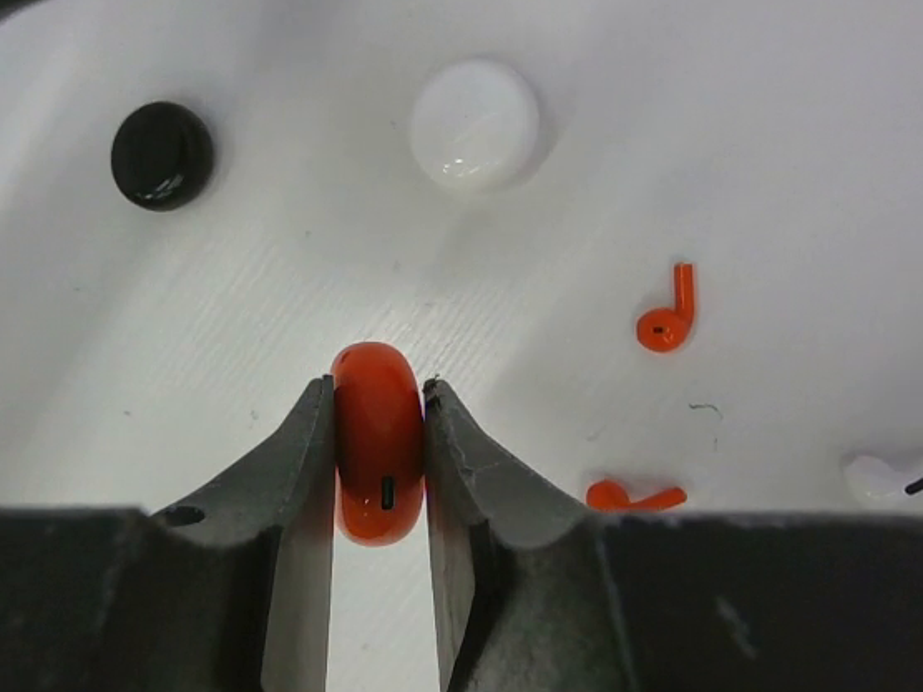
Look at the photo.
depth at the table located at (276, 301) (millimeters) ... 279
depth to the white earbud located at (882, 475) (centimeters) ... 19.9
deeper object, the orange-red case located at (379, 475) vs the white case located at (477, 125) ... white case
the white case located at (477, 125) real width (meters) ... 0.049
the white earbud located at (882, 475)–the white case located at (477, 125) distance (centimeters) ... 17.3
